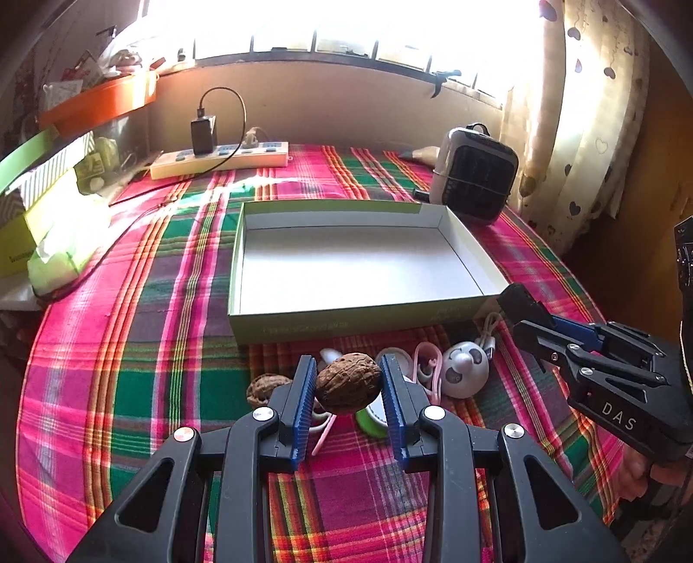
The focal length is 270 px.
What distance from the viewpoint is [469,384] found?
0.561 ft

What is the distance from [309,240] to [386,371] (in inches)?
7.69

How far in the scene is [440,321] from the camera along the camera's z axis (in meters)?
0.22

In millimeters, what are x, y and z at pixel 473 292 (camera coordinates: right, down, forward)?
(133, -3, 257)

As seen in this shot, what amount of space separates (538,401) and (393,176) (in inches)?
16.41

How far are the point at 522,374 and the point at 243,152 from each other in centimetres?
48.9

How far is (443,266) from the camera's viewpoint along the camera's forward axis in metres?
0.28

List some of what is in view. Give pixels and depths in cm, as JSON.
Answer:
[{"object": "box", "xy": [303, 323], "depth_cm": 17.8}, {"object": "walnut", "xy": [347, 383], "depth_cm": 10.3}]

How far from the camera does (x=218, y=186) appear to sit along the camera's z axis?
339mm

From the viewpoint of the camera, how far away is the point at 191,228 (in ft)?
0.87

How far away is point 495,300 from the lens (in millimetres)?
212

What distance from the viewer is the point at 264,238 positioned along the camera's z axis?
0.863ft

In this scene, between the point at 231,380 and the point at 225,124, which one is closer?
the point at 231,380

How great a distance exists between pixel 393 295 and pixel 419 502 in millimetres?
171

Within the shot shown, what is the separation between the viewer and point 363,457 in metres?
0.14

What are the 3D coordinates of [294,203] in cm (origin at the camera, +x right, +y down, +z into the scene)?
(-5.4, -9.5, 26.4)

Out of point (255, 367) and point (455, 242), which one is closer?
point (255, 367)

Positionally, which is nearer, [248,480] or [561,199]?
[248,480]
